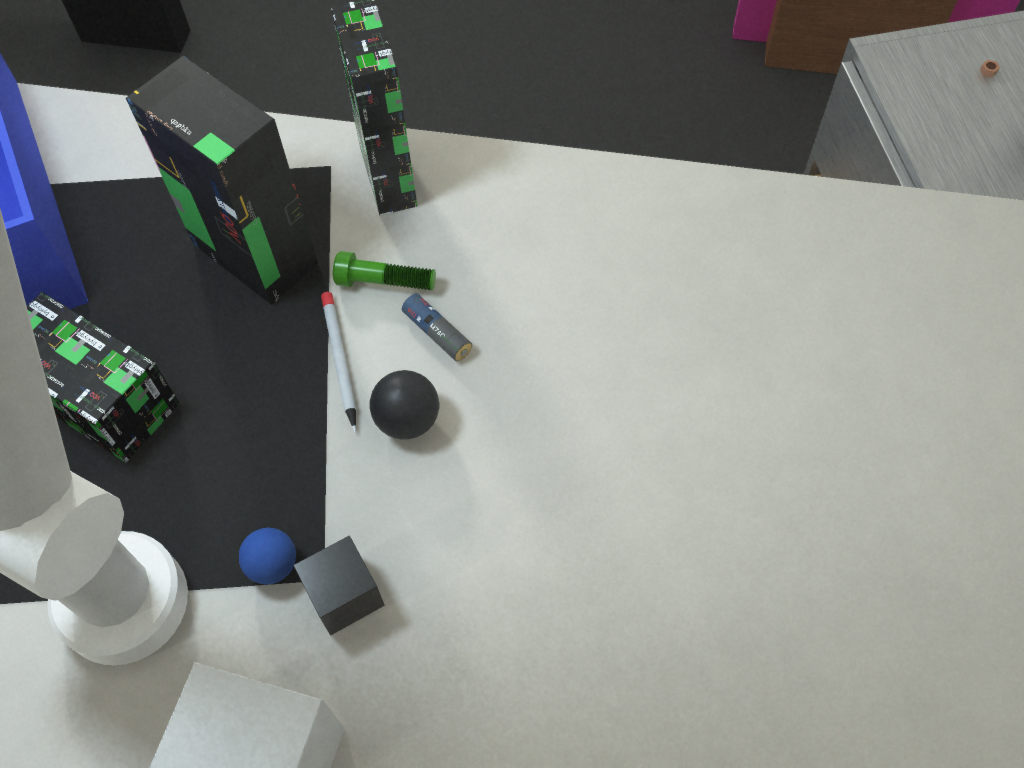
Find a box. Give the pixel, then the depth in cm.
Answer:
(376,104), 87.4 cm

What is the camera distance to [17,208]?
1003mm

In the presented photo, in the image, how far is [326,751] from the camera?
732 mm

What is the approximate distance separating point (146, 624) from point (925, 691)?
571mm

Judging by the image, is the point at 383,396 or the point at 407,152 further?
the point at 407,152

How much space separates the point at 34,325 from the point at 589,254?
47.6 centimetres

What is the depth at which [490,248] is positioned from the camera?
0.976 meters

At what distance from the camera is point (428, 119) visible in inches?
88.21

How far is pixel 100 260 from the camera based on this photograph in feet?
3.200

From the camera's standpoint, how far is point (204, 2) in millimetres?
2425

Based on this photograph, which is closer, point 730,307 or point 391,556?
point 391,556

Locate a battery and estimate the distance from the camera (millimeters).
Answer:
[436, 327], 911 millimeters

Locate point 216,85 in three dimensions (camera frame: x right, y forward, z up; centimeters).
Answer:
(-22.9, 82.1, 23.1)

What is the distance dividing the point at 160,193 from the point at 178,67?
0.678 ft

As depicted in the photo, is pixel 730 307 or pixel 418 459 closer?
pixel 418 459

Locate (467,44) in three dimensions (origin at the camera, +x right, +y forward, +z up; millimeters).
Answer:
(-98, 2346, 751)

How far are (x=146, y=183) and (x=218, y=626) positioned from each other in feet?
1.478

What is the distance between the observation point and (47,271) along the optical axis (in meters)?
0.901

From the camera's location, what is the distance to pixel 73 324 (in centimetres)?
85.5
